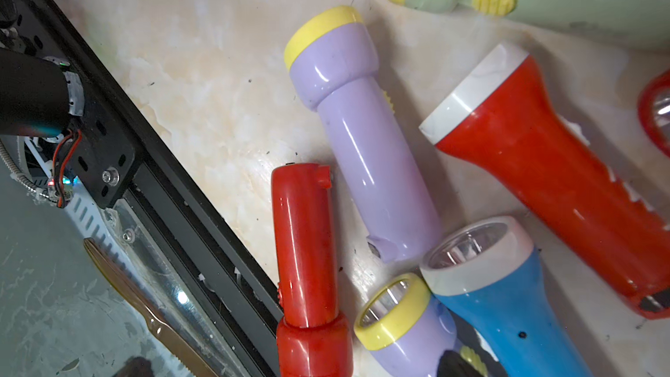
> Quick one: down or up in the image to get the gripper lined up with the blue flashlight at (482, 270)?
up
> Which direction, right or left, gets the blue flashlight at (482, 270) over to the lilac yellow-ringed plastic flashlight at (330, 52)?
left
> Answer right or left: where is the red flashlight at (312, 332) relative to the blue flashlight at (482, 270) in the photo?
left
